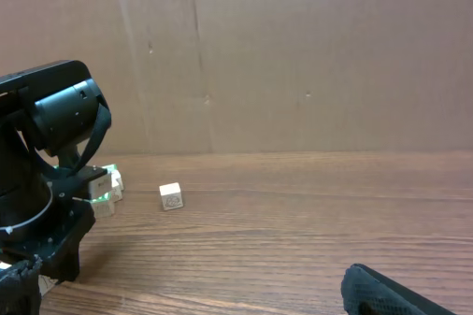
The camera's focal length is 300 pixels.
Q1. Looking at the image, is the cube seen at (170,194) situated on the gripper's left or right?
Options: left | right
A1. left

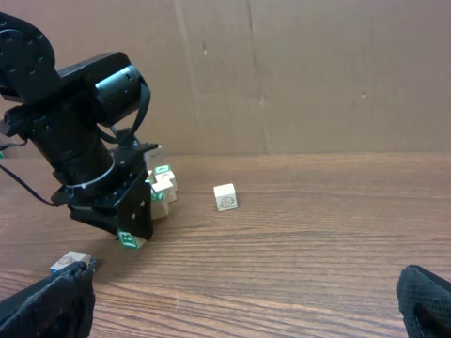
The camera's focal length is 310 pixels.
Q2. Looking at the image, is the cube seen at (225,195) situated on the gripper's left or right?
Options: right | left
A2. left

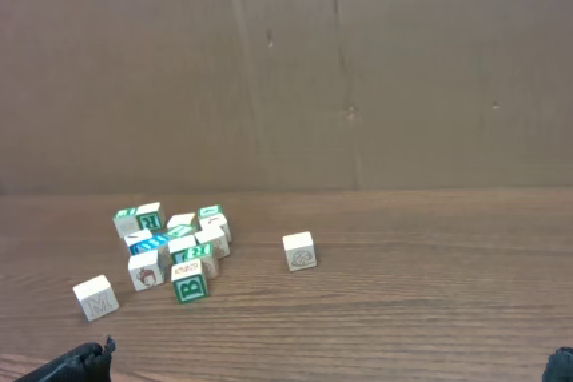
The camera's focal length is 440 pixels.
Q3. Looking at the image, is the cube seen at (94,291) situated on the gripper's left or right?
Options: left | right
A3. left

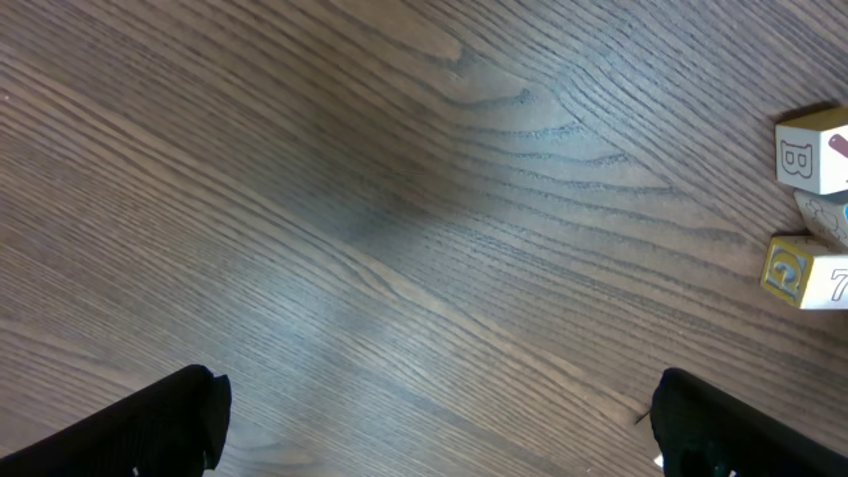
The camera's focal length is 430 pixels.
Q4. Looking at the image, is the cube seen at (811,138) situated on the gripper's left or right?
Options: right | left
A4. right

